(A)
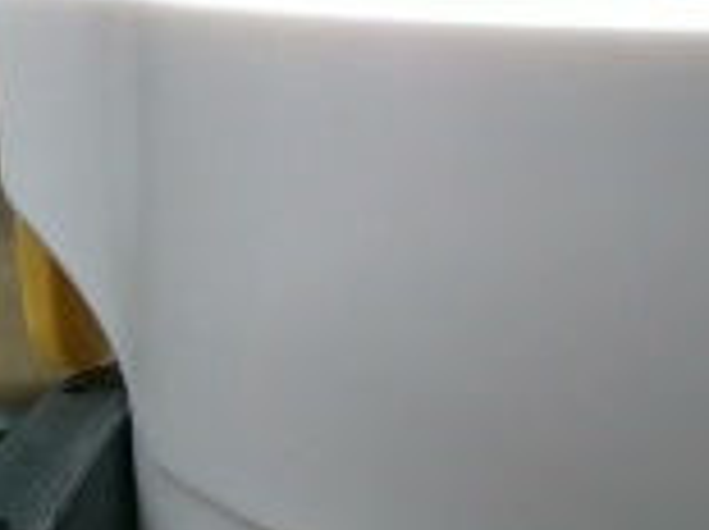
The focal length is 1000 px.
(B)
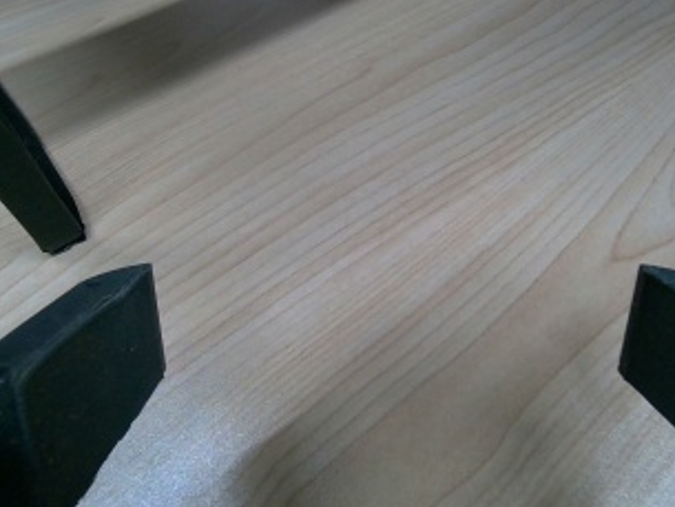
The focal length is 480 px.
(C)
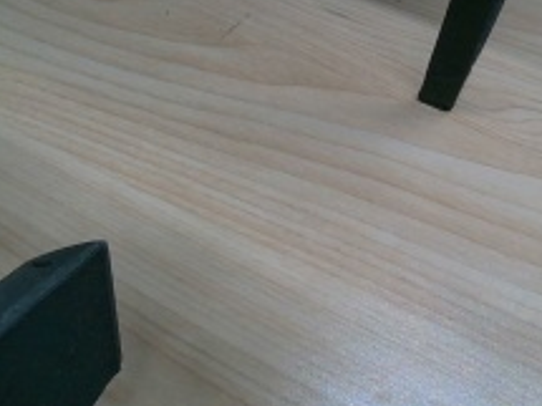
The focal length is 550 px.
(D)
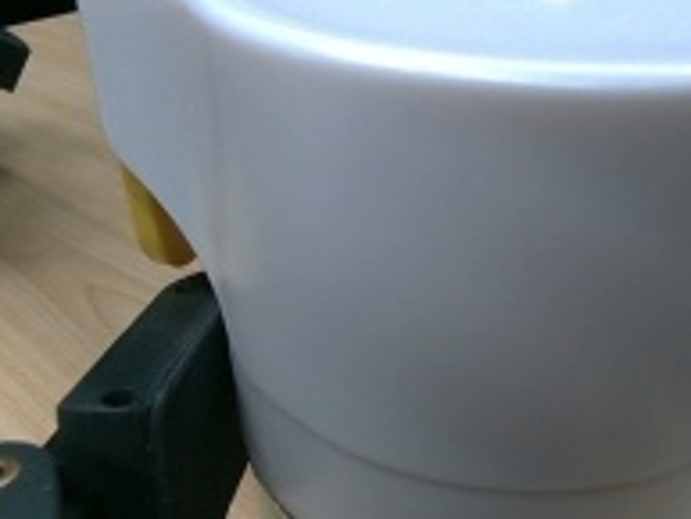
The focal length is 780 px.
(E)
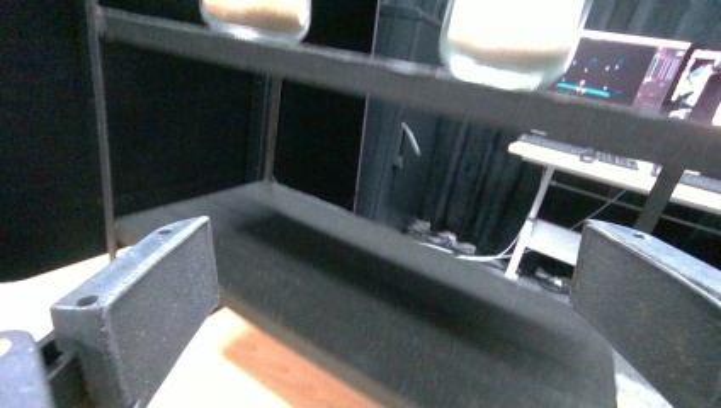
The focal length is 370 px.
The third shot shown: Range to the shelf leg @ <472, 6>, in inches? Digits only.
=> 8.8
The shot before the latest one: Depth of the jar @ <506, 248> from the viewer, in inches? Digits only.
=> 2.1
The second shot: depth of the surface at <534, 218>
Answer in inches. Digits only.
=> 8.4
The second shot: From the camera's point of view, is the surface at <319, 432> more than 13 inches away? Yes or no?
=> No.
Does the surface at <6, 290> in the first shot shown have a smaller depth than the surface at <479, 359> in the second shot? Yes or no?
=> No.
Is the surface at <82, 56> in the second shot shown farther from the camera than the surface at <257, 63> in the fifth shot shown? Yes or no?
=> Yes.
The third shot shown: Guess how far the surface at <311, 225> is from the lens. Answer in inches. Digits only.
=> 8.0
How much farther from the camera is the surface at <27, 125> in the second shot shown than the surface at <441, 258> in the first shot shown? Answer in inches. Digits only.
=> 9.8
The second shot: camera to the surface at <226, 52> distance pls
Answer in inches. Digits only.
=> 13.5
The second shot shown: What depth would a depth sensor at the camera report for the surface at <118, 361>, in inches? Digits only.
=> 3.1
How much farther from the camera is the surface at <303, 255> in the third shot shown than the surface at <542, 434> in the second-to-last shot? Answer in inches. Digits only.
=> 5.1
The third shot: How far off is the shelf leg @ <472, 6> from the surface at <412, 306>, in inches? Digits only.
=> 5.1
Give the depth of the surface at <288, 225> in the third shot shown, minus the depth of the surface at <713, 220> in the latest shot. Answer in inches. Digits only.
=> -42.6
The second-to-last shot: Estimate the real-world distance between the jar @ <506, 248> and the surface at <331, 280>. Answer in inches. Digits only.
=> 0.6
